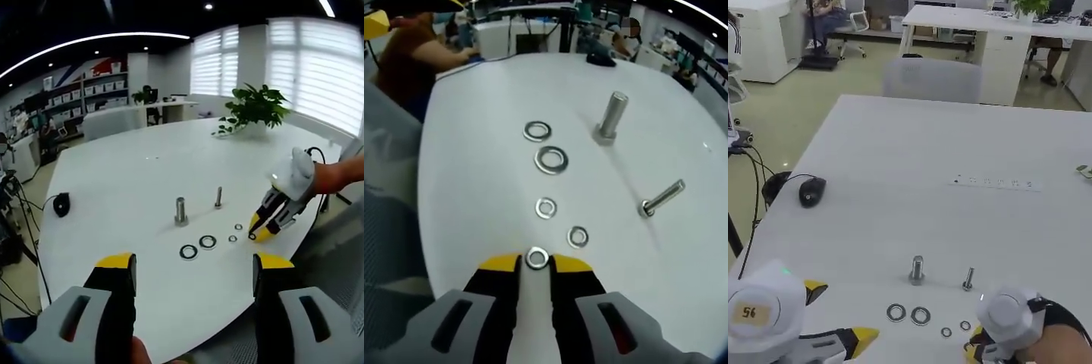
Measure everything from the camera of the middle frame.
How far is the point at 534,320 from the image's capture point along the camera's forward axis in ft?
0.31

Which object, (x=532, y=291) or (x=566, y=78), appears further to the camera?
(x=566, y=78)

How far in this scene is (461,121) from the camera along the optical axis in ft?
0.64

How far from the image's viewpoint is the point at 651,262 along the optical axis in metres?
0.12

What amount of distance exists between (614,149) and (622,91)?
0.667ft

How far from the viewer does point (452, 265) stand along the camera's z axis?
108mm

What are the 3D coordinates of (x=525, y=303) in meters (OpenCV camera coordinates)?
(-0.014, 0.097, 0.101)

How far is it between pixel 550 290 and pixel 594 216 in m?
0.08

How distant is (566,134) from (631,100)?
0.679 ft

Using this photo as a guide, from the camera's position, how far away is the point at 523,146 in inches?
7.03

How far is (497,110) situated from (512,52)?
195.6cm

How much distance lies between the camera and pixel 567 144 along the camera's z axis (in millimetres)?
186

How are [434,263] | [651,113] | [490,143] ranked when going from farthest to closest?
[651,113] → [490,143] → [434,263]

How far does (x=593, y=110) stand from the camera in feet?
0.75

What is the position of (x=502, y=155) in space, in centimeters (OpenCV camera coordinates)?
(-4.7, -2.9, 17.0)

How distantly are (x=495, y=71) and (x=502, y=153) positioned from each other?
25.7 cm

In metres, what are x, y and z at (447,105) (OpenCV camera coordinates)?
(-0.164, -0.133, 0.217)

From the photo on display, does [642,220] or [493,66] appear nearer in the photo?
[642,220]

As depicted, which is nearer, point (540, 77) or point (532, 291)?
point (532, 291)

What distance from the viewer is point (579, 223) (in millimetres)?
140

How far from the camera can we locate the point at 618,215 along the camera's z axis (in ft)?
0.48

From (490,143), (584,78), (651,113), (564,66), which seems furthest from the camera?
(564,66)

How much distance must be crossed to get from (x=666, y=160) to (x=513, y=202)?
225 millimetres
